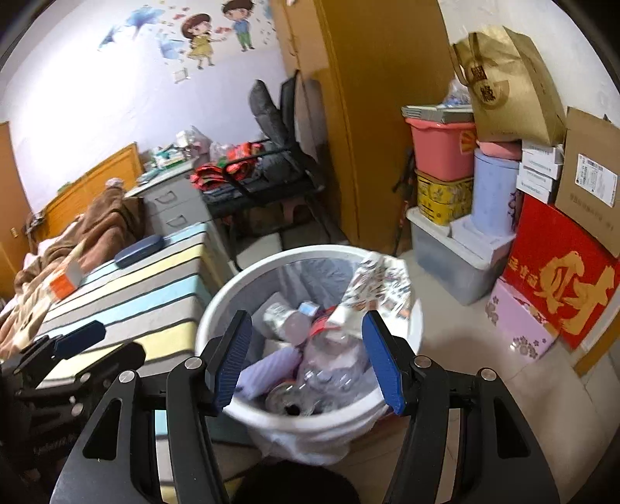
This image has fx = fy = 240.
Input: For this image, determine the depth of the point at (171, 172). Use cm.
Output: 94.8 cm.
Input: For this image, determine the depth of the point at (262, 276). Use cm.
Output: 32.4 cm.
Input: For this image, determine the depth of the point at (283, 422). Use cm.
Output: 14.9 cm.
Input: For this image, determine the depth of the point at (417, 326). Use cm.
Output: 19.2 cm.
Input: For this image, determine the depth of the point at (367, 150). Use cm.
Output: 75.1 cm.
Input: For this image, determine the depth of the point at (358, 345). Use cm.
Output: 21.8 cm.
